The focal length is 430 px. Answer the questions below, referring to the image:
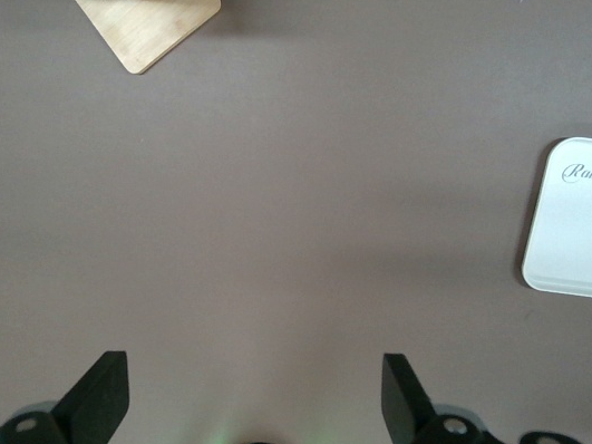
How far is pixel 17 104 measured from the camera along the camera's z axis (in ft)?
1.978

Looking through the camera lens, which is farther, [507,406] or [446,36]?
[507,406]

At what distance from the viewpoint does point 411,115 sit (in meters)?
0.595

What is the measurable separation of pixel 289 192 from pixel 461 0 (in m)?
0.339

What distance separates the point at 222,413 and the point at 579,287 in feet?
1.882

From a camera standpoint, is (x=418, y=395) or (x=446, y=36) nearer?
(x=418, y=395)

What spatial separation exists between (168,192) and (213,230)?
0.085 metres

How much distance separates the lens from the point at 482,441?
0.103 m

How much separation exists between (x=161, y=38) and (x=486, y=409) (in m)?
0.734

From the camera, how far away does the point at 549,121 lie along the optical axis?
59.2cm

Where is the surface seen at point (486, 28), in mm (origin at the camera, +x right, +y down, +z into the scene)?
(251, -255, 569)

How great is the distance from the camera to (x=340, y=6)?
56.6 centimetres

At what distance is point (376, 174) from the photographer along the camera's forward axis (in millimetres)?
613

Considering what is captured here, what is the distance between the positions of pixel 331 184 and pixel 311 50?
185mm

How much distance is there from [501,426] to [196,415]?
0.485 meters

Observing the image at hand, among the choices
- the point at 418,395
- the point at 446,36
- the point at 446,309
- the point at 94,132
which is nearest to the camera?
the point at 418,395

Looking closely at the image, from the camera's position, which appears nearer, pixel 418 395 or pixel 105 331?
pixel 418 395

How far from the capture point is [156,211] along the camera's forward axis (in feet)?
2.073

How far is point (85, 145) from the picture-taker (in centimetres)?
61.3

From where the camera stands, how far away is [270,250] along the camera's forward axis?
2.101ft

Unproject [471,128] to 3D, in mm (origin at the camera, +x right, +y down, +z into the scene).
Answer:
(240, -128, 596)

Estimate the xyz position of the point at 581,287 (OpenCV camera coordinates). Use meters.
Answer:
(0.410, 0.094, 0.632)

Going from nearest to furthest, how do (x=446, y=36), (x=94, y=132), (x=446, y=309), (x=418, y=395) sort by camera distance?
(x=418, y=395) < (x=446, y=36) < (x=94, y=132) < (x=446, y=309)
